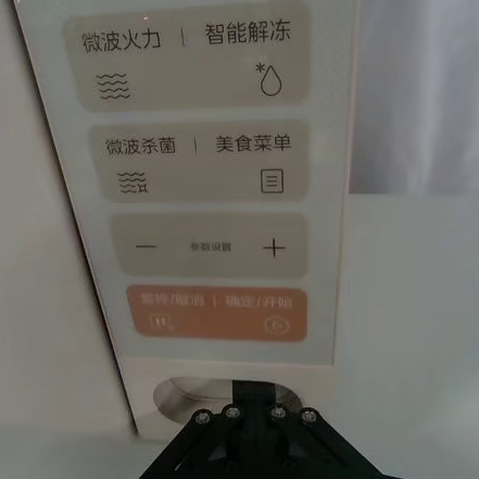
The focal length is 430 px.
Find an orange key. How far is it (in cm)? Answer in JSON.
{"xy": [215, 314], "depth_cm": 13.9}
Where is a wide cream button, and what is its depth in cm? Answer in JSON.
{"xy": [179, 398], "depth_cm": 16.6}
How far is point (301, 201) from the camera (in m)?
0.115
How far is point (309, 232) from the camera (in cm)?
12.0
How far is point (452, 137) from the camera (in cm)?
43.5
